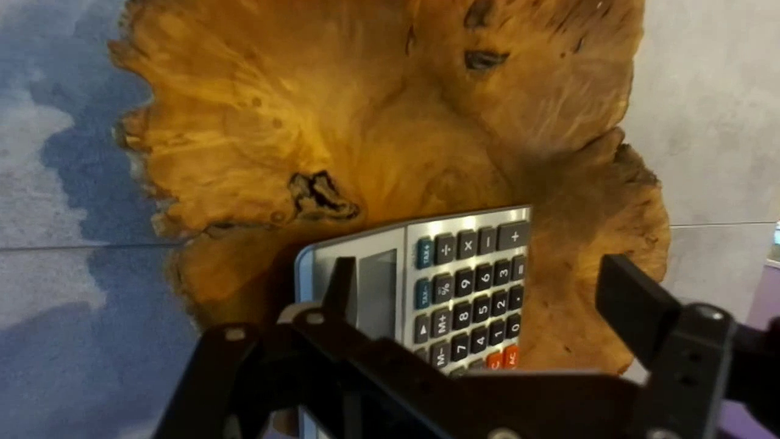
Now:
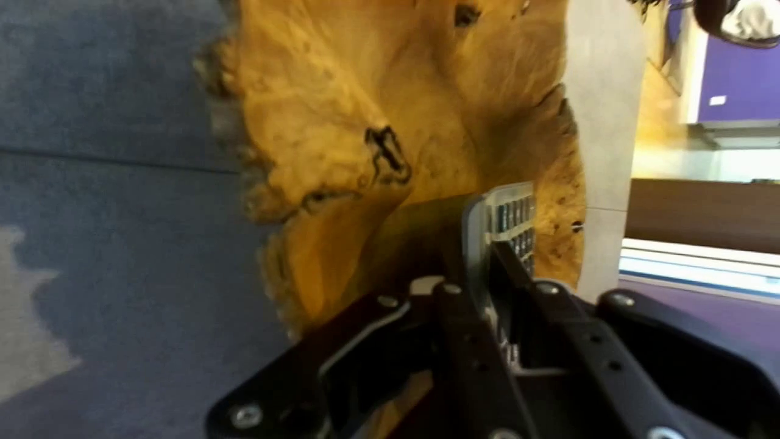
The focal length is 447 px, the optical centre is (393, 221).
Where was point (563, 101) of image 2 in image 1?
[621, 147]
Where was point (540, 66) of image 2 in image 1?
[591, 109]
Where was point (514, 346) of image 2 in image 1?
moved
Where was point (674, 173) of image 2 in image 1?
out of view
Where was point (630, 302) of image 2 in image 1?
on the gripper
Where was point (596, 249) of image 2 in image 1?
[712, 268]
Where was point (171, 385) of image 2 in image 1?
hidden
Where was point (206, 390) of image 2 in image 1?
hidden
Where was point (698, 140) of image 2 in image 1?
out of view
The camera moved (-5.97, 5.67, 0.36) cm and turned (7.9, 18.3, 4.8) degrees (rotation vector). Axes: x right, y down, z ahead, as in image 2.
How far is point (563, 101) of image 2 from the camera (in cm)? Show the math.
Match in image 1: (621, 147)
Lens distortion: small
With the camera's turn undone = (621, 147) rotated by (-7.9, -18.3, -4.8) degrees = (456, 203)
Disparity in x = 456 − 563 = -107 px
Pixels from centre = 456 − 393 = 63 px
Depth = (focal length × move right − pixels from centre × move ahead) / disparity = (447 × (-5.97) − 63 × 0.36) / (-107) = (-2668.59 − 22.68) / (-107) = -2691.27 / (-107) = 25.2 cm
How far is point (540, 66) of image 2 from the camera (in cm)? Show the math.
Match in image 1: (591, 109)
Lens distortion: small
With the camera's turn undone = (591, 109) rotated by (-7.9, -18.3, -4.8) degrees = (428, 170)
Disparity in x = 428 − 540 = -112 px
Pixels from centre = 428 − 393 = 35 px
Depth = (focal length × move right − pixels from centre × move ahead) / disparity = (447 × (-5.97) − 35 × 0.36) / (-112) = (-2668.59 − 12.6) / (-112) = -2681.19 / (-112) = 23.9 cm
